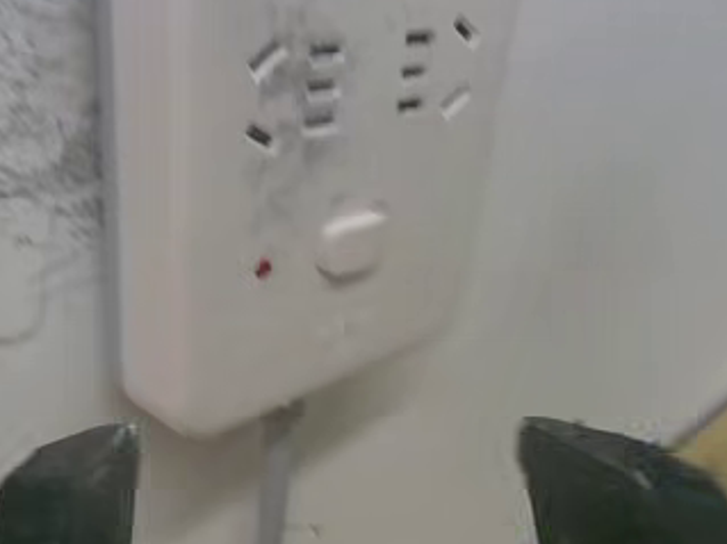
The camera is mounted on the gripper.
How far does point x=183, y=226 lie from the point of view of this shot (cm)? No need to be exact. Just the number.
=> 15
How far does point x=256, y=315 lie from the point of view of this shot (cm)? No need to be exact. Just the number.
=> 17
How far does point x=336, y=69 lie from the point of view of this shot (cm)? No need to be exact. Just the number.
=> 17
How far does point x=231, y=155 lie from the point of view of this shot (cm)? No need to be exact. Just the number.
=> 15
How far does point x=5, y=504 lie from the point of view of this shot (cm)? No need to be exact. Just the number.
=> 7
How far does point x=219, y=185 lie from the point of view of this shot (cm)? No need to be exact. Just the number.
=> 15
